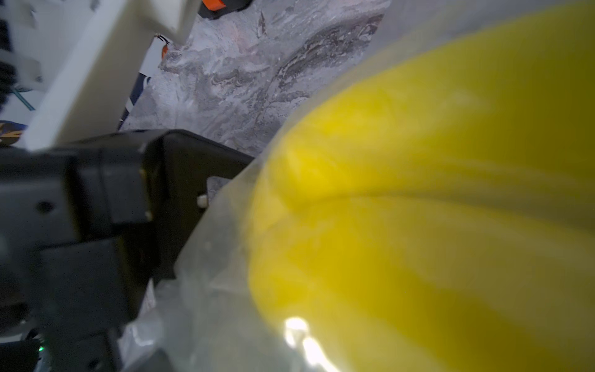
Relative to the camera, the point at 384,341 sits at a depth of 6.8 cm.
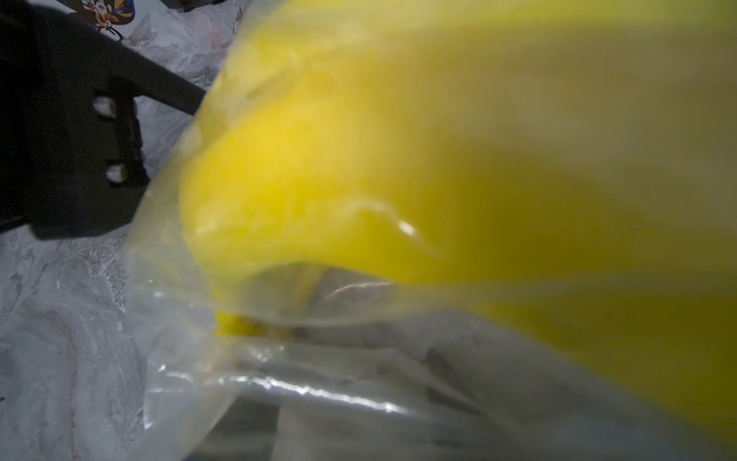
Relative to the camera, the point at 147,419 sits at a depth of 13.3 cm.
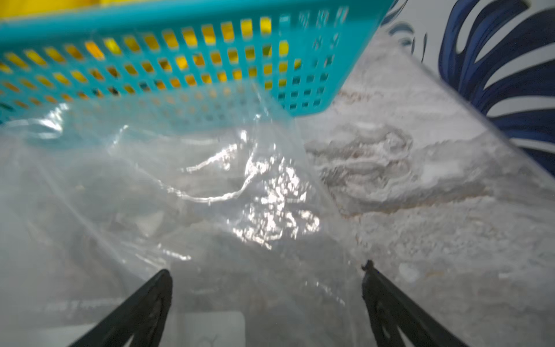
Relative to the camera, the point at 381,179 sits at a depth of 15.4 cm.
